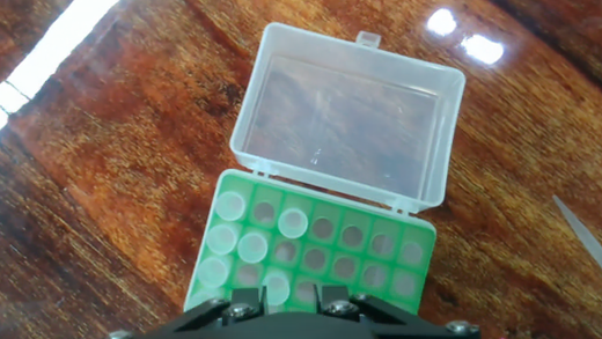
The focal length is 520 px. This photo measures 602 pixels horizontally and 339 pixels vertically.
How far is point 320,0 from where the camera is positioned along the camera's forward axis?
0.423 m

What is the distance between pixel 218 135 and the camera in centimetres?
42.4

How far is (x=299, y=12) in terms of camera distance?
1.388ft

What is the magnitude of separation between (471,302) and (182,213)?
0.242 metres

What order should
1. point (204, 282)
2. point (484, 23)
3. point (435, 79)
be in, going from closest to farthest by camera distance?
point (204, 282), point (435, 79), point (484, 23)

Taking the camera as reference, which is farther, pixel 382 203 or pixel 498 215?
pixel 498 215

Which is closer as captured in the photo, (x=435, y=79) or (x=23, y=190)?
(x=435, y=79)

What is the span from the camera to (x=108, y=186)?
0.425 m

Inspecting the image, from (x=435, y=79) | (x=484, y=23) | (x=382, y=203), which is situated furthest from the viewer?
(x=484, y=23)

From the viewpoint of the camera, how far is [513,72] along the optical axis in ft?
1.381

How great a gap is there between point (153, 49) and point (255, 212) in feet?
0.681

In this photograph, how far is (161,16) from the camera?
1.390 ft

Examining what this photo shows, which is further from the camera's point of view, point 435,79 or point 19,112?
point 19,112

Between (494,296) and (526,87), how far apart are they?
16.9cm

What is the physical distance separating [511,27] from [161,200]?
0.316 metres

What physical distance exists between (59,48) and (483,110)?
34.7 centimetres

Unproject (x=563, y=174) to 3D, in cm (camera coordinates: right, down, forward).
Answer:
(21.0, 0.4, 42.1)

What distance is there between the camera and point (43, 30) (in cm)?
42.4

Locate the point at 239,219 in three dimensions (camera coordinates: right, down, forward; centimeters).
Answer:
(-3.4, 2.7, 28.4)

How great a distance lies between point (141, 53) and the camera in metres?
0.424

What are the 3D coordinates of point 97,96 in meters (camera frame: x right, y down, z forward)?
(-0.165, -0.059, 0.424)

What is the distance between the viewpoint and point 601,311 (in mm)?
422

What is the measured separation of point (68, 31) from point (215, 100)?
13.2cm
